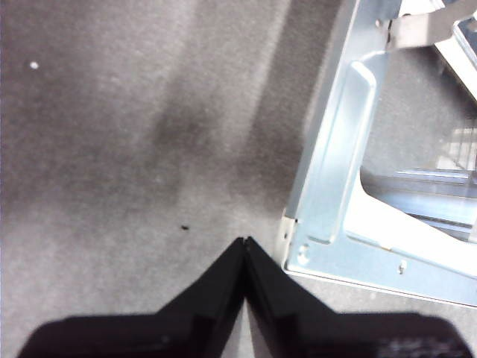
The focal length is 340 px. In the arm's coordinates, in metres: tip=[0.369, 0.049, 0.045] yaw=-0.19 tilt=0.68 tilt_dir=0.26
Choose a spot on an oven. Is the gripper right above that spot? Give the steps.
Oven: at (349, 186)
Where the gripper would land: (200, 241)
Gap right in the image ≈ 0.047 m
Gap up in the image ≈ 0.024 m
Image right, in the arm's axes = (cos(yaw), sin(yaw)) = (cos(-0.19), sin(-0.19)) = (0.982, -0.189)
Image up, in the arm's axes = (-sin(yaw), cos(yaw)) = (0.189, 0.982)
Move = gap right × image right + gap up × image up = 0.047 × (0.982, -0.189) + 0.024 × (0.189, 0.982) = (0.051, 0.015) m
Target = tip + move = (0.369, 0.049) + (0.051, 0.015) = (0.420, 0.064) m
Length of the move = √(0.051² + 0.015²) = 0.053 m
Lined up (within 0.02 m)? 0.053 ≥ 0.02, so no
